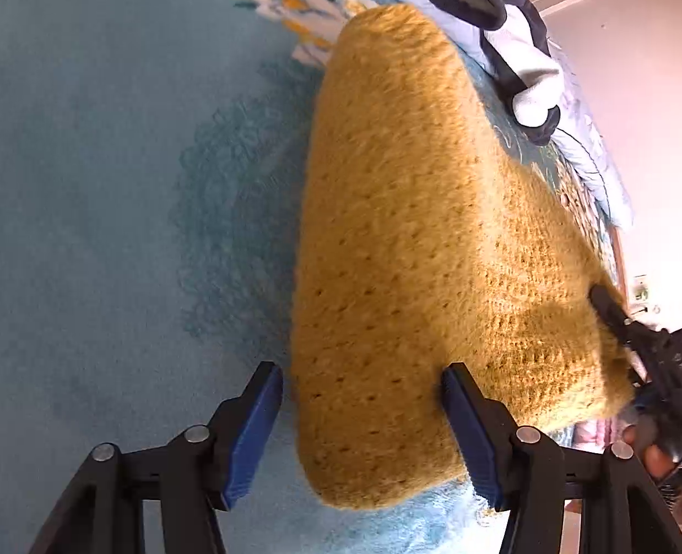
depth to pixel (232, 309) (cm):
15
camera-nearest of pixel (556, 69) and pixel (356, 52):
pixel (356, 52)
pixel (356, 52) distance from pixel (556, 69) (cm):
37
pixel (350, 455) depth (cm):
11
pixel (394, 225) z-depth (cm):
13
depth to pixel (184, 346) (cm):
13
Distance (pixel (290, 34), pixel (184, 346)) (cm):
21
camera depth of pixel (290, 34) (cm):
19
